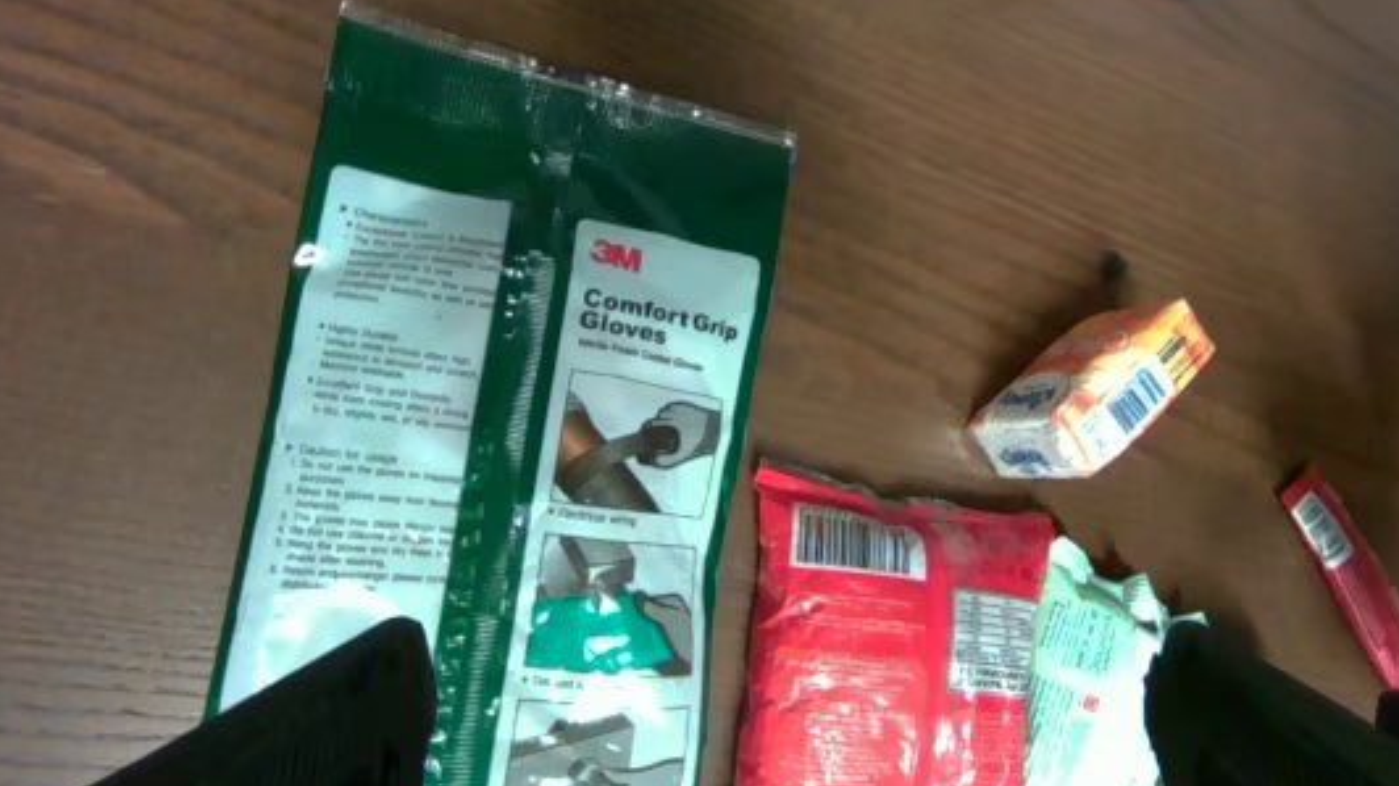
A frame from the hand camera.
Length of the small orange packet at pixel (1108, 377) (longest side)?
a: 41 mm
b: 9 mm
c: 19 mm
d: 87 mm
d
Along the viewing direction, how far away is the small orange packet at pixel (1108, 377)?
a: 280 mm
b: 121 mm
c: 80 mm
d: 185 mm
a
